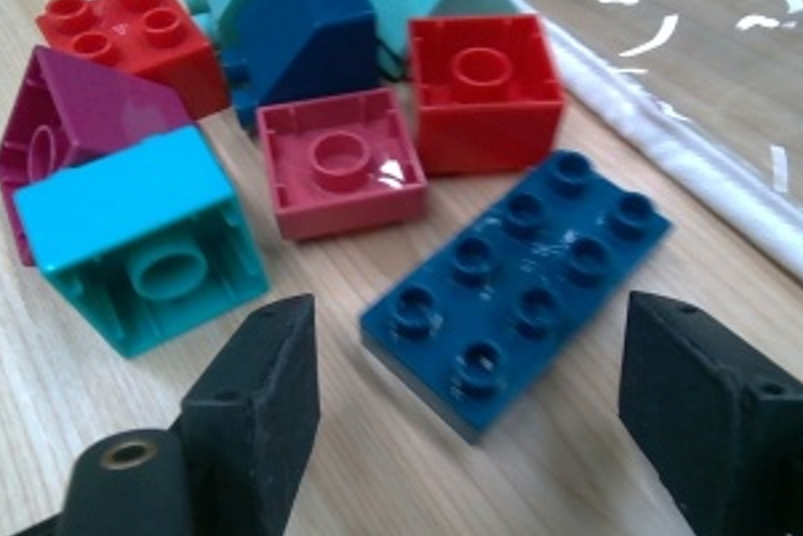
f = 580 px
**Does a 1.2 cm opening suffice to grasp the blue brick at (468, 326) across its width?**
no

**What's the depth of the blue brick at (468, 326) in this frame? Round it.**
~11 cm

